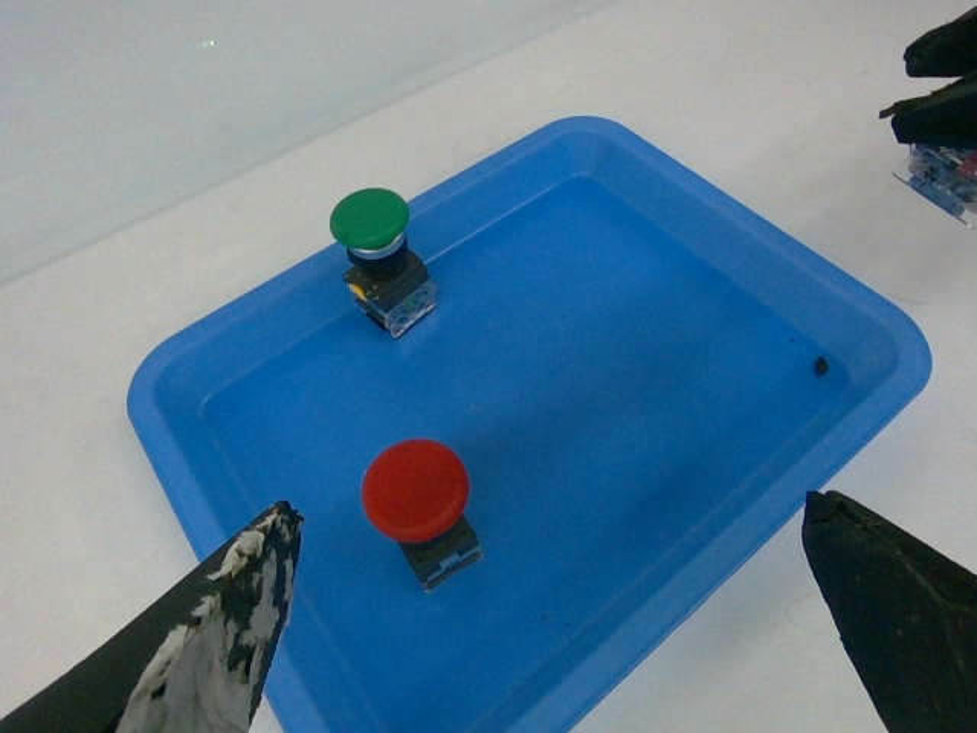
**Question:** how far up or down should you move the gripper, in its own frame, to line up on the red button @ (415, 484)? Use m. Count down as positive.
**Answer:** 0.071

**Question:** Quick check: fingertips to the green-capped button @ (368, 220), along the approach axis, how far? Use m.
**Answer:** 0.210

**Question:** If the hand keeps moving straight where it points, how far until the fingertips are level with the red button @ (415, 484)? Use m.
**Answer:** 0.093

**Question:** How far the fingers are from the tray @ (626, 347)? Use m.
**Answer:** 0.242

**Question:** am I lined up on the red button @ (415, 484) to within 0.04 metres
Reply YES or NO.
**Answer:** NO

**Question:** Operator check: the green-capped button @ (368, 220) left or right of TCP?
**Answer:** left

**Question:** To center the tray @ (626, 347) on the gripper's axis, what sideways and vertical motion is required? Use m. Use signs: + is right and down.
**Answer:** [0.060, 0.083]

